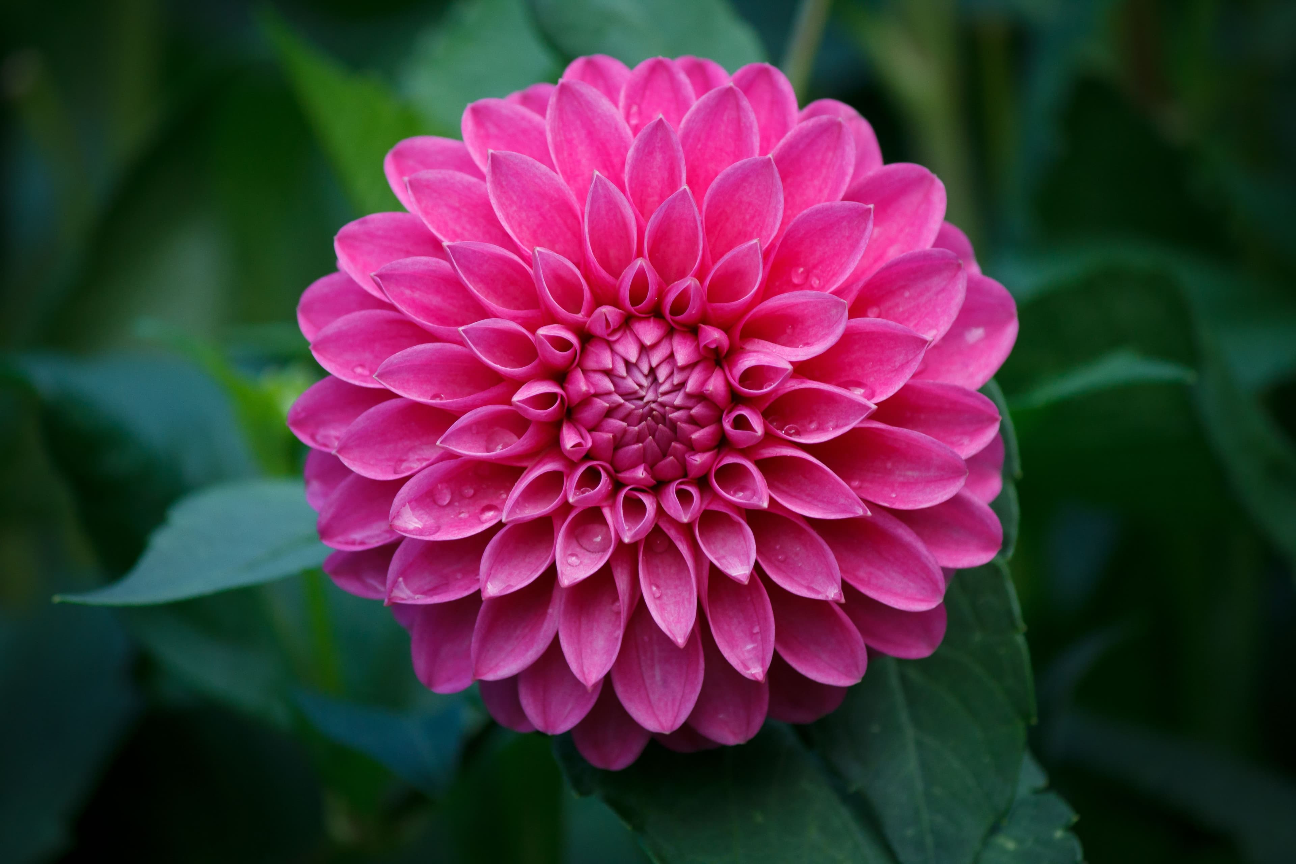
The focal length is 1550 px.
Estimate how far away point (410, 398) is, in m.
0.215
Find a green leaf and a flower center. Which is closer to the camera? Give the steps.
Green leaf: pixel (220, 544), depth ≈ 25.2 cm
Flower center: pixel (646, 403), depth ≈ 22.2 cm
Comparison: 22.2 < 25.2
Closer to the camera: flower center
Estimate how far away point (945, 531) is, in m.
0.218
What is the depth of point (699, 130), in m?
0.223
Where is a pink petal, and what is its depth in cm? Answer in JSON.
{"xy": [893, 465], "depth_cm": 21.6}
